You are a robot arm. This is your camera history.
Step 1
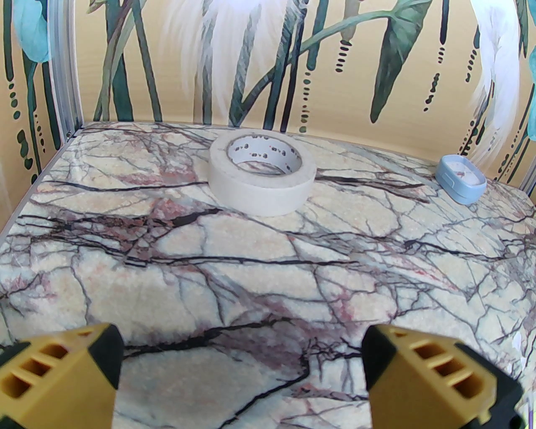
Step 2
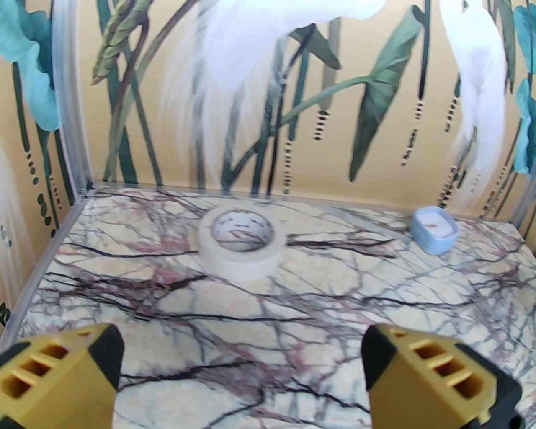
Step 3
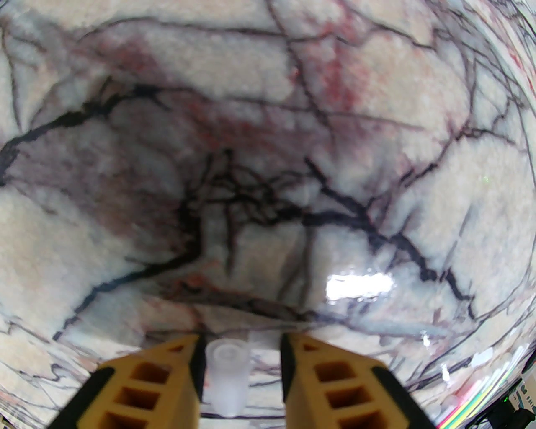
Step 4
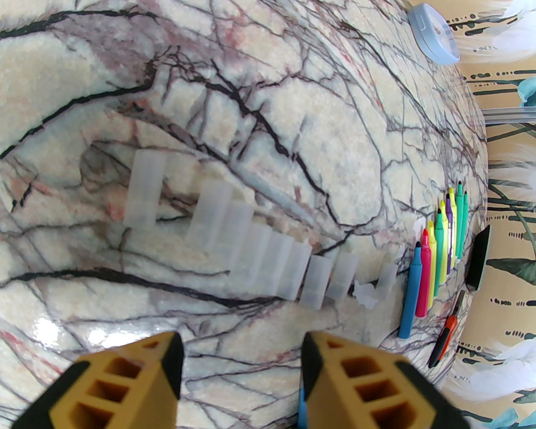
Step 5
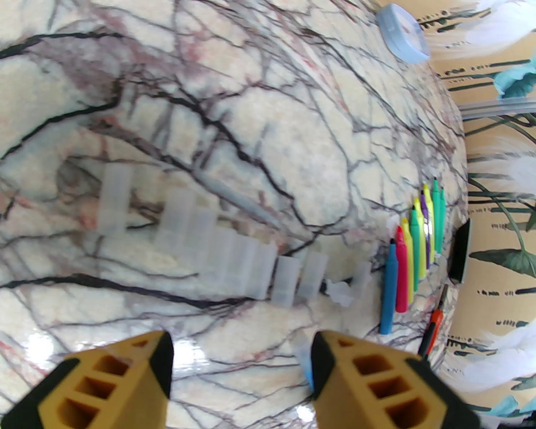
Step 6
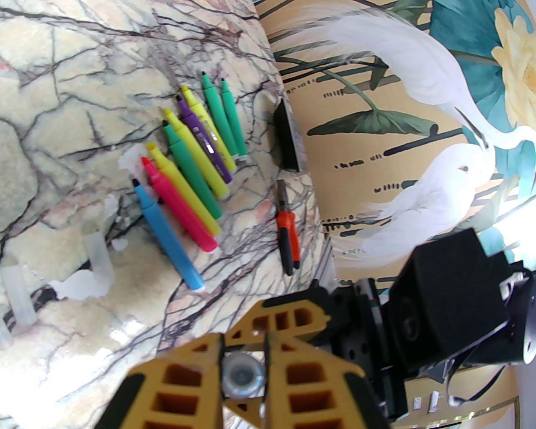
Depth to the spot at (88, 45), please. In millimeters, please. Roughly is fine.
185
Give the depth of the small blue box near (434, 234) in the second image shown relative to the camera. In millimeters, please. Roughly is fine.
391
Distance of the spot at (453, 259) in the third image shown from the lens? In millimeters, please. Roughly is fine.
86
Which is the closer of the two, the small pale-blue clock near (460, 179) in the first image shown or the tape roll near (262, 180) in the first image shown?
tape roll
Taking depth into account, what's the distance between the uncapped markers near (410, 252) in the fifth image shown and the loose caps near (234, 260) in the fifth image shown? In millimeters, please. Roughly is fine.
240
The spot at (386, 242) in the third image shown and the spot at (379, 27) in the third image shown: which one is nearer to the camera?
spot at (379, 27) in the third image shown
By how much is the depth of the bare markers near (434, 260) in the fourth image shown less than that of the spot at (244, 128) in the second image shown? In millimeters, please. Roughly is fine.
178
